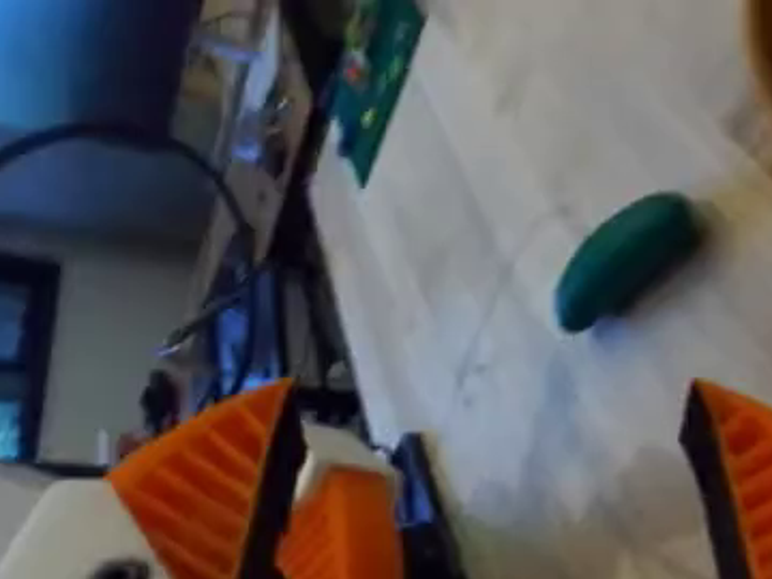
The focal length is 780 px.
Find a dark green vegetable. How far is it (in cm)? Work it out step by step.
Location: (650, 236)
Edge pixels: (556, 312), (691, 203)
Size in the image = √((691 − 556)² + (312 − 203)²) = 174 px
Real size ≈ 8.1 cm
Depth = focal length × real size ÷ size in the image = 780 × 8.1 ÷ 174 = 36.3 cm
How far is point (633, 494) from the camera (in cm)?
36.5
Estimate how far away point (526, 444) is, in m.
0.45
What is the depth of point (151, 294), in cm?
427.8
